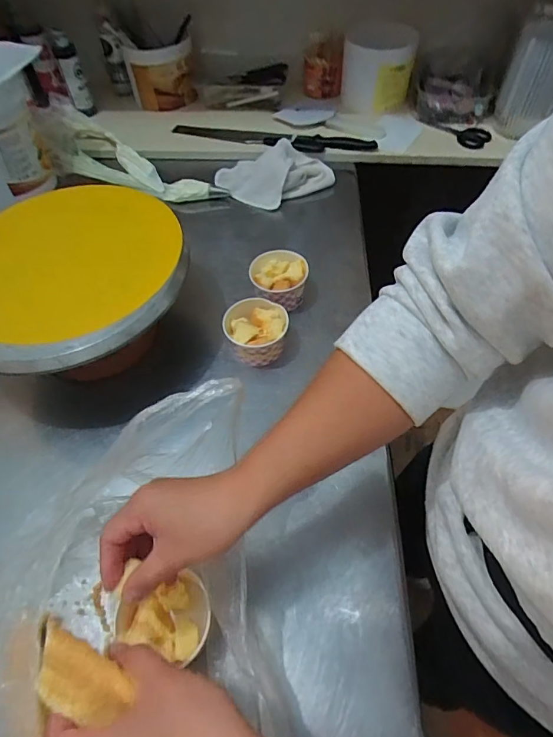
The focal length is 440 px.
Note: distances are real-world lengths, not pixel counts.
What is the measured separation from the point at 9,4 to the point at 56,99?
0.17 m

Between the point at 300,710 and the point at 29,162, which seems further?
the point at 29,162

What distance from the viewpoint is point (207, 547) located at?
0.30 metres

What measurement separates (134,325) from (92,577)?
25.7 centimetres

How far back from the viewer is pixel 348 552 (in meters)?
0.45

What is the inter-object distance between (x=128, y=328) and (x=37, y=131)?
1.771 feet

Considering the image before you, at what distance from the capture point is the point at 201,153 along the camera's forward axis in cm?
88.3

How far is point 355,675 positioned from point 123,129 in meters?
0.96

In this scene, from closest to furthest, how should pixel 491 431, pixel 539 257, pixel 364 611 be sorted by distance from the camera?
pixel 539 257
pixel 491 431
pixel 364 611

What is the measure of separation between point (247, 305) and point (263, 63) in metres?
0.75

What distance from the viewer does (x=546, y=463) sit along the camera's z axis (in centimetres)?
26.7

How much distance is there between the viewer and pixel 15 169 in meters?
0.73

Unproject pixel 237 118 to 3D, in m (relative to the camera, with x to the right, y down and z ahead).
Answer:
(-0.084, -0.537, 0.945)

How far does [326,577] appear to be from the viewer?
1.437 ft

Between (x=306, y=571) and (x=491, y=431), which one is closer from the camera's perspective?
(x=491, y=431)

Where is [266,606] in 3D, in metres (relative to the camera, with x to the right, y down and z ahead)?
(-0.009, 0.229, 0.422)

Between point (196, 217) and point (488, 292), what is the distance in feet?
2.12

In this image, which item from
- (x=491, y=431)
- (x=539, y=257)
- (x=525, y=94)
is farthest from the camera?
(x=525, y=94)

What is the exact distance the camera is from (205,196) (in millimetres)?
801

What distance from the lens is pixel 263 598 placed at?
0.43 m

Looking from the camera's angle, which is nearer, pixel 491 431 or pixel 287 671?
pixel 491 431

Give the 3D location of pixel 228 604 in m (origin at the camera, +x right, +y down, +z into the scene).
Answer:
(-0.040, 0.194, 0.362)

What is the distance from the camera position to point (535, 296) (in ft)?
0.80
